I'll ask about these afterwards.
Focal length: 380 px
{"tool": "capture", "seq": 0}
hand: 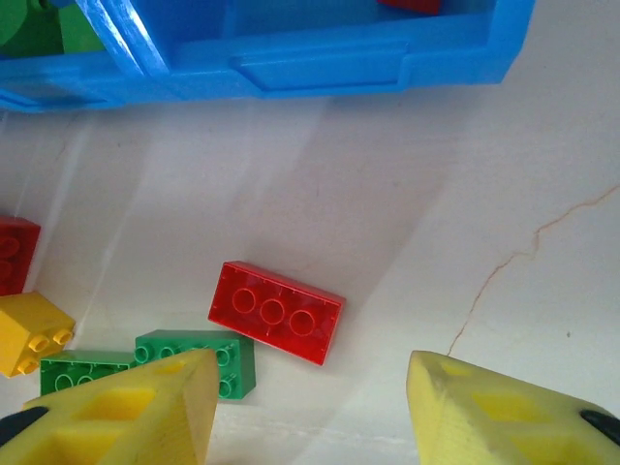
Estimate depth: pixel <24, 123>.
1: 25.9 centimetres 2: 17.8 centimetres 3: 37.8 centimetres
1
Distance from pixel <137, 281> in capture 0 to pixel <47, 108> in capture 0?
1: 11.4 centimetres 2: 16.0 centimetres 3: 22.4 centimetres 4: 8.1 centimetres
1
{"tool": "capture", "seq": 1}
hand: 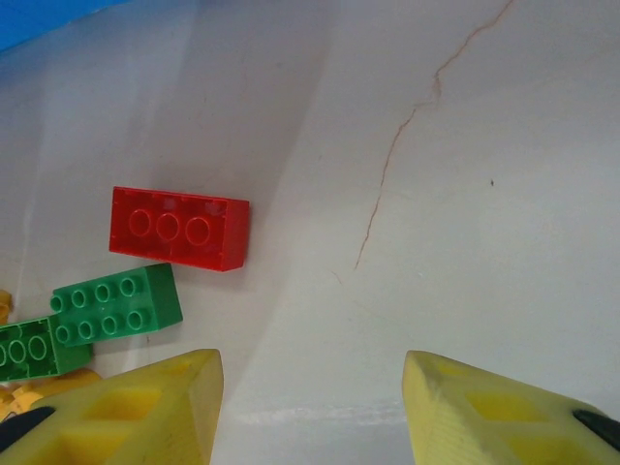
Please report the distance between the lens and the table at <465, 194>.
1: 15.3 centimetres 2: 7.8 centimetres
1
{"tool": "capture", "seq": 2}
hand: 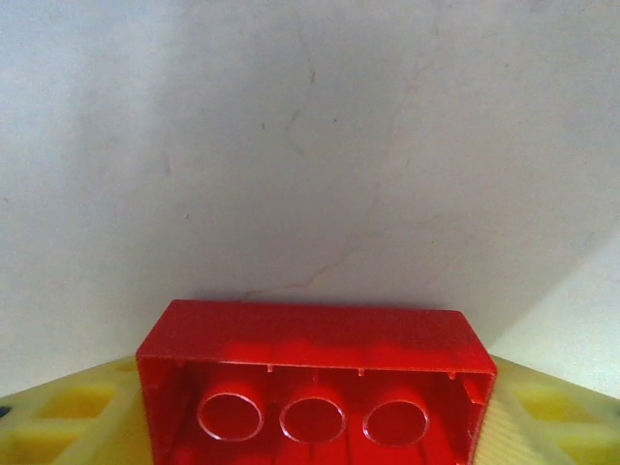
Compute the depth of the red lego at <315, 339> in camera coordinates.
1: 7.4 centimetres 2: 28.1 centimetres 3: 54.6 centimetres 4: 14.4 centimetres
1
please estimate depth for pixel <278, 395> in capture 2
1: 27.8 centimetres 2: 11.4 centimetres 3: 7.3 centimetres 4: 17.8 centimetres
3
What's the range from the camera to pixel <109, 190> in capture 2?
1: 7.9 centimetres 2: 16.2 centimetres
1
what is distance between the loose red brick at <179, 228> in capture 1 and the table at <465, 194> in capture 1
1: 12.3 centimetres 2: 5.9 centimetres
1
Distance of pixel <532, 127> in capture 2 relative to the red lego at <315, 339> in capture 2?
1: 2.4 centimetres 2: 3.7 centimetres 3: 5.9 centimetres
3
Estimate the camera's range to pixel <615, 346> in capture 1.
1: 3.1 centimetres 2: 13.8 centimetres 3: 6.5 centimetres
2
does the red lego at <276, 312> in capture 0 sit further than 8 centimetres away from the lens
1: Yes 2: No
1
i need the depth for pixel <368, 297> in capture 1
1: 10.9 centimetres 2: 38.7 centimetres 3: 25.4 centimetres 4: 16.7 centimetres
4
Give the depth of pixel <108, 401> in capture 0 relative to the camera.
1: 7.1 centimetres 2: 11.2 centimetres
1
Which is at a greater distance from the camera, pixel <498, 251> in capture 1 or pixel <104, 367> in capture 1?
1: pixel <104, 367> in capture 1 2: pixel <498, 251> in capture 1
1
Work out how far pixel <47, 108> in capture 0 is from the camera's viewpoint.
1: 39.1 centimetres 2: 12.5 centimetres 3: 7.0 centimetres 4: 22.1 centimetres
4
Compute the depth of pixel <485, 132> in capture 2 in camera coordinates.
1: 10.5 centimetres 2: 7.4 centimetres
2
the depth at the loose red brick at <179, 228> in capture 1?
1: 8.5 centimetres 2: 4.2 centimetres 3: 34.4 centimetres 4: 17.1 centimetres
4
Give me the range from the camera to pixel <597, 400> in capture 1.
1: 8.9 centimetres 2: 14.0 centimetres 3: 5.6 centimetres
2
